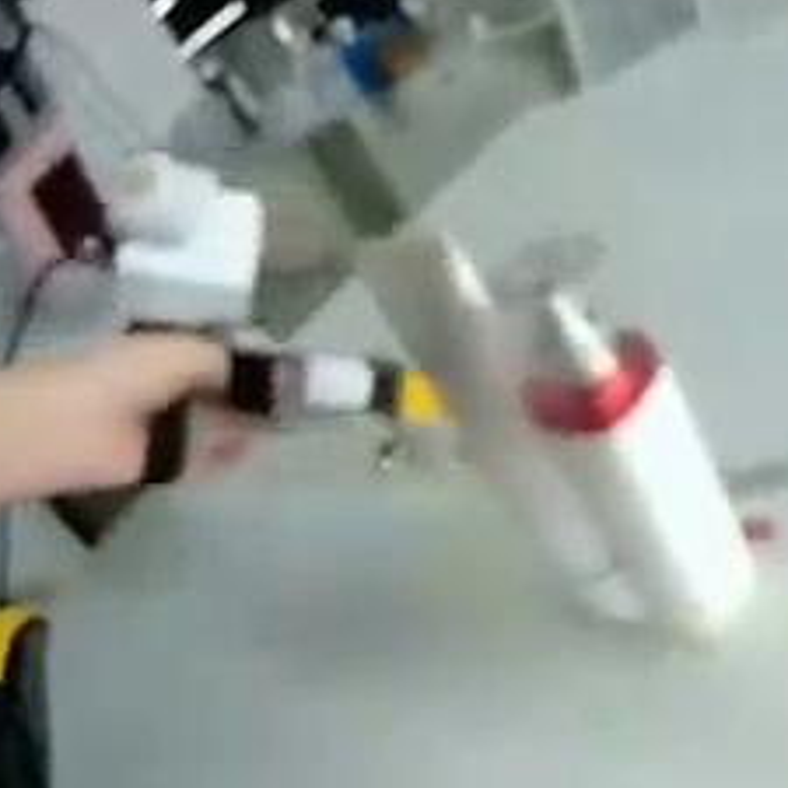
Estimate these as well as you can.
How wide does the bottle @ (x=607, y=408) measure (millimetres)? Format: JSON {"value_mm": 45}
